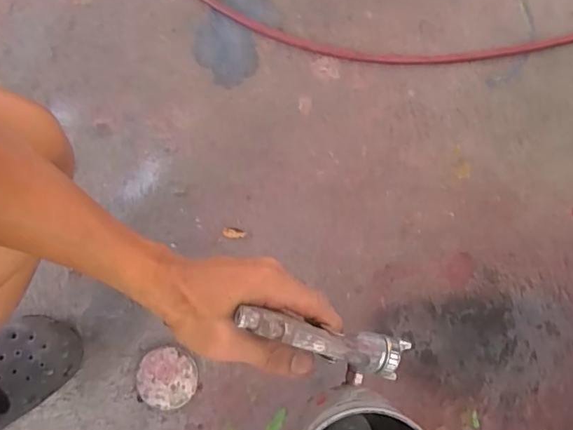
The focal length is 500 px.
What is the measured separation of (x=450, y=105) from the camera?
0.716 metres

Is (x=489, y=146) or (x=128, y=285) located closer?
(x=128, y=285)

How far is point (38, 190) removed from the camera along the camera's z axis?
352 millimetres

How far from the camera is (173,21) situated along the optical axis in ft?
2.514

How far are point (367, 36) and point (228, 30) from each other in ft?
0.680

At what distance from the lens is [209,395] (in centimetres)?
65.1

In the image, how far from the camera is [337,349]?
1.068 feet

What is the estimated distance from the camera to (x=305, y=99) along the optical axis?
28.51 inches

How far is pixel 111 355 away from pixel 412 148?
0.500 metres

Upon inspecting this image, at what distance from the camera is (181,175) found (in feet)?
2.321

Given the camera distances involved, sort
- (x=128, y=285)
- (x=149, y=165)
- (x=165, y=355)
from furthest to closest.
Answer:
(x=149, y=165) → (x=165, y=355) → (x=128, y=285)

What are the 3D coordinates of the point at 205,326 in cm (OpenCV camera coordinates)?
(-5.7, 7.9, 35.3)

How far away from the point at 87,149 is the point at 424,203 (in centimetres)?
48.7

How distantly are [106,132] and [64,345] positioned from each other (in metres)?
0.302

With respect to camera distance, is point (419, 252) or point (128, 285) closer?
point (128, 285)

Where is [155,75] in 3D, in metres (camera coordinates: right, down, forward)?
(-0.191, -0.204, 0.747)

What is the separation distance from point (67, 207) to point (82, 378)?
0.386 metres

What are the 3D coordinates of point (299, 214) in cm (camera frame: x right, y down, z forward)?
(1.8, -0.1, 69.3)

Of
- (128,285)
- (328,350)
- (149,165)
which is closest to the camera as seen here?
(328,350)

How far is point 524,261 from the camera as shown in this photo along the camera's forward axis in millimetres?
669

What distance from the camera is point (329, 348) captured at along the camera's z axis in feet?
1.069

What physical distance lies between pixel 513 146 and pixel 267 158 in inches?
13.76

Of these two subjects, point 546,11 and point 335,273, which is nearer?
point 335,273
